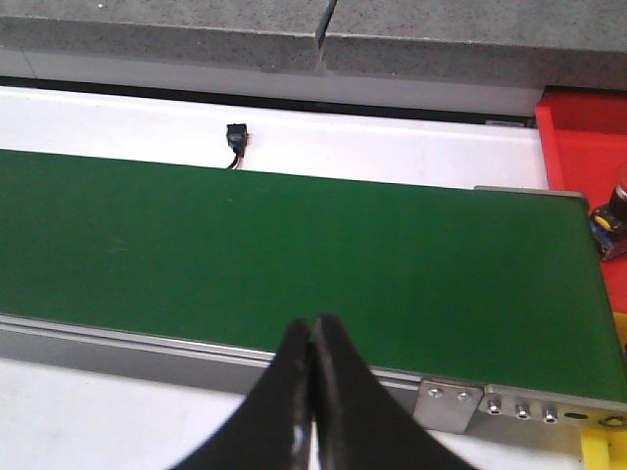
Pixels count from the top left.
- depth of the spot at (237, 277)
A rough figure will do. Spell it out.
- Thirty-two centimetres
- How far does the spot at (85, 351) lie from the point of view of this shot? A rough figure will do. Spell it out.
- Thirty-two centimetres
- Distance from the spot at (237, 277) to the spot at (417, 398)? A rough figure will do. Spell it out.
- Thirteen centimetres
